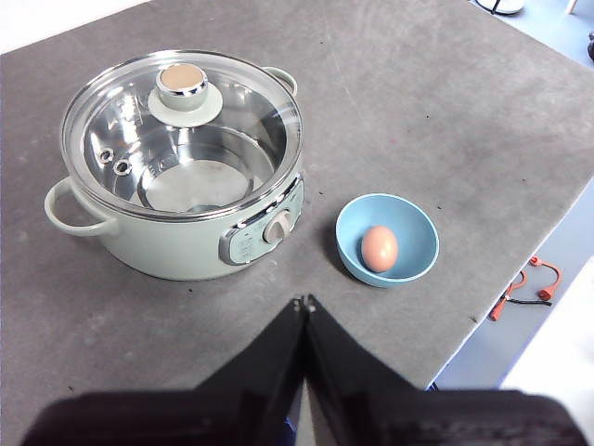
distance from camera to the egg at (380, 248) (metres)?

0.489 metres

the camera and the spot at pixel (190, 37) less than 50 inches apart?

yes

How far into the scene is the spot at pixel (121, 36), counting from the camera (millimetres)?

724 millimetres

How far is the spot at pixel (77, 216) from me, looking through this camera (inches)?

20.8 inches

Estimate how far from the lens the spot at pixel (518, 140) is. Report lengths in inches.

26.4 inches

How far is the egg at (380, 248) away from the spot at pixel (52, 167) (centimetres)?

44.6 centimetres

